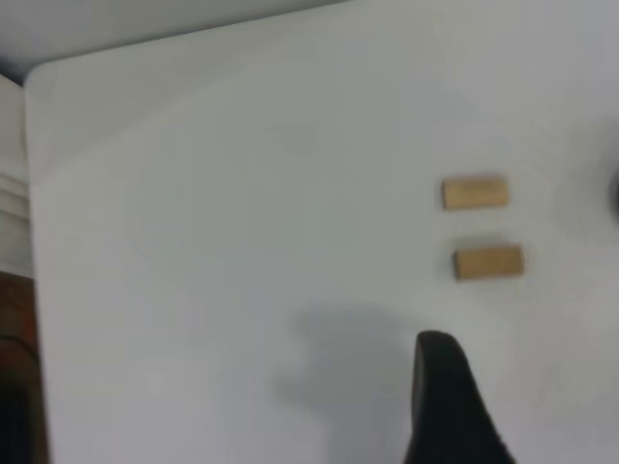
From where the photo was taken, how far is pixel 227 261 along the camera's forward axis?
0.626 meters

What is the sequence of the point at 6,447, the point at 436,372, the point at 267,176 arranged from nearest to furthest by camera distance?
1. the point at 436,372
2. the point at 267,176
3. the point at 6,447

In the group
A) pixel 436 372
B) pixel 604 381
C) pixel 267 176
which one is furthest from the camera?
pixel 267 176

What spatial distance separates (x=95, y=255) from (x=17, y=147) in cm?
16.0

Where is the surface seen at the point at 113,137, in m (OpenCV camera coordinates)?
(-0.227, -0.114, 0.668)

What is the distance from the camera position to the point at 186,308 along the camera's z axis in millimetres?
623

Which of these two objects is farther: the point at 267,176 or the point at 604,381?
the point at 267,176

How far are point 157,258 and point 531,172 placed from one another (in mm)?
398

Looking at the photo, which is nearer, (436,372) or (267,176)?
(436,372)

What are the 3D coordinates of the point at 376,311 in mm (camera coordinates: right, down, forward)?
(61, 73, 596)

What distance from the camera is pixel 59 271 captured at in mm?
650

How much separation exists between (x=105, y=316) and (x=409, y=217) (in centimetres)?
33.7

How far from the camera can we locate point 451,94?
62.4 cm

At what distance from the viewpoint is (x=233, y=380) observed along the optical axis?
1.981 feet

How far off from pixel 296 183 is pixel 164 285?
17.7cm

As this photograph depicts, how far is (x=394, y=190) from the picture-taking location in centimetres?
61.5

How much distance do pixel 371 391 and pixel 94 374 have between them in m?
0.290

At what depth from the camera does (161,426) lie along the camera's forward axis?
0.606 m

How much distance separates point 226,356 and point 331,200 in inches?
7.65

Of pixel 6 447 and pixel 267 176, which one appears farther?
pixel 6 447

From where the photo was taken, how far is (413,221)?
60.6 centimetres

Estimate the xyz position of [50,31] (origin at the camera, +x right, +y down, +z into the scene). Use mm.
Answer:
(-287, -226, 647)

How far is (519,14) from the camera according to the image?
24.74 inches
